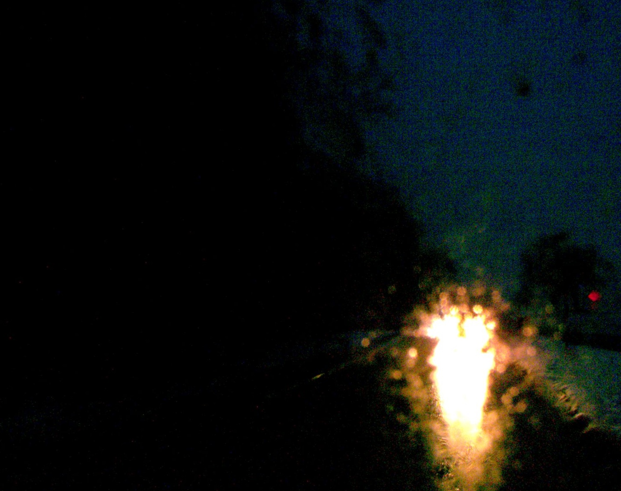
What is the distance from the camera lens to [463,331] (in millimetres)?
18612

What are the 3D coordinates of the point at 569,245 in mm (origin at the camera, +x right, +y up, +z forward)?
(30438, 699, 42757)

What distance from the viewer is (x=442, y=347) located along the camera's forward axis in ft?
58.8

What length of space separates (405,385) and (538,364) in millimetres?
3979

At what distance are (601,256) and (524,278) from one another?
11.9 m

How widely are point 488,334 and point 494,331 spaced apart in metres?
3.64

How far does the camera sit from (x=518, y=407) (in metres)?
6.05

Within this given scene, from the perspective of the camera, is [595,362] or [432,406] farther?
[595,362]

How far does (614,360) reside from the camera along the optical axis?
8957mm

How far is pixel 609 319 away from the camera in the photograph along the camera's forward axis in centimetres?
2580

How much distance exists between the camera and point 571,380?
7.05m

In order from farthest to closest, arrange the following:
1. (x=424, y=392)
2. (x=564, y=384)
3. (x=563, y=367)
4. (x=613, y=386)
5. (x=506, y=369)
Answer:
(x=506, y=369), (x=563, y=367), (x=424, y=392), (x=564, y=384), (x=613, y=386)

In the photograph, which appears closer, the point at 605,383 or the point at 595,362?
the point at 605,383

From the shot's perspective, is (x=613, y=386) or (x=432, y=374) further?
(x=432, y=374)

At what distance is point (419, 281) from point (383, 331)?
55.2ft

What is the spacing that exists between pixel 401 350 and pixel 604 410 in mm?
12484

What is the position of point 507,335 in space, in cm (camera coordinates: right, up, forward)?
(1234, -540, 2281)

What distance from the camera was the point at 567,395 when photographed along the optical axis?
6.00 metres

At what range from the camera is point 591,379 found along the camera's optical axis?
6907mm

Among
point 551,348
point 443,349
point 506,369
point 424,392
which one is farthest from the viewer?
point 443,349

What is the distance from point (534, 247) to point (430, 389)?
4629cm

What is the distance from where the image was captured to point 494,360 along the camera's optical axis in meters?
12.3

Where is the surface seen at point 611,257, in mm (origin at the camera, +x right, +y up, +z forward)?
(18950, -347, 22186)
